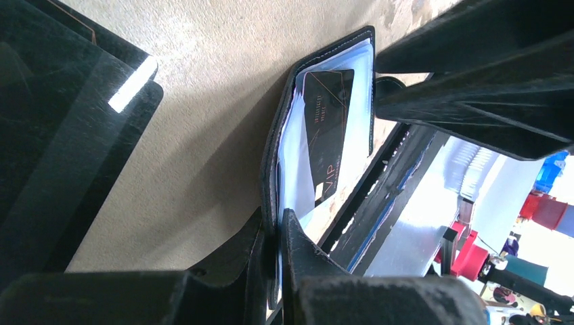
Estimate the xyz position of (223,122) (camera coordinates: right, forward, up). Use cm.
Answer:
(-3.1, 13.4, 2.0)

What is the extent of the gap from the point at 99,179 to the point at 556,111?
0.170 m

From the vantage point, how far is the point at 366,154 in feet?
0.763

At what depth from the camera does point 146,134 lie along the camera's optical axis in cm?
11.0

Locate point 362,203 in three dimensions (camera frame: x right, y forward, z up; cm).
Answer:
(6.9, 28.4, -3.7)

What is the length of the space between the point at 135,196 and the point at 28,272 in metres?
0.043

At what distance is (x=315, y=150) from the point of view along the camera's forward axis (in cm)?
16.5

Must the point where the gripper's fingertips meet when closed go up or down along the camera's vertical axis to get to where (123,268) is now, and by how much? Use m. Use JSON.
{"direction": "down", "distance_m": 0.020}

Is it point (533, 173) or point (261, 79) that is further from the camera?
point (533, 173)

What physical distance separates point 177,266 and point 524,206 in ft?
9.430

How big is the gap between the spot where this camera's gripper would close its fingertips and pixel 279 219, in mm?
25

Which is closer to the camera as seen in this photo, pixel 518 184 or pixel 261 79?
pixel 261 79

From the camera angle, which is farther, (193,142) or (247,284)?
(193,142)

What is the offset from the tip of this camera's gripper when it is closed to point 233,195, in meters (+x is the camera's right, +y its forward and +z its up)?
(-0.023, 0.007, 0.008)

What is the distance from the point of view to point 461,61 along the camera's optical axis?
14.4 cm

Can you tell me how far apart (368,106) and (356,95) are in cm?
2.3

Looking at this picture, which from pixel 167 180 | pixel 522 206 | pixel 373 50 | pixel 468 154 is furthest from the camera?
pixel 522 206

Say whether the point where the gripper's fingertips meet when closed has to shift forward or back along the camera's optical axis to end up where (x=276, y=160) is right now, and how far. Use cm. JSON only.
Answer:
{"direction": "back", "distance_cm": 2.2}

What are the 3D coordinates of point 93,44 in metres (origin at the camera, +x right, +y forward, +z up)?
(-0.047, 0.068, 0.029)

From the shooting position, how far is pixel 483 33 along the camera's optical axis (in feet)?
0.417

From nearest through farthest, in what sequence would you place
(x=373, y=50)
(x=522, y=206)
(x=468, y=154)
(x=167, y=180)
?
(x=167, y=180), (x=373, y=50), (x=468, y=154), (x=522, y=206)

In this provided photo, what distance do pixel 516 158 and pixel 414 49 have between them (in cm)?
7.3

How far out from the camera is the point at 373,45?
185 millimetres

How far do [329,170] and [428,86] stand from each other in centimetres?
7.9

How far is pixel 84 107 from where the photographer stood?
7.1 cm

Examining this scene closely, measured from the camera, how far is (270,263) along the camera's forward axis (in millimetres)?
113

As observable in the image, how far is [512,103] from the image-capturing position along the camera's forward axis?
0.393 feet
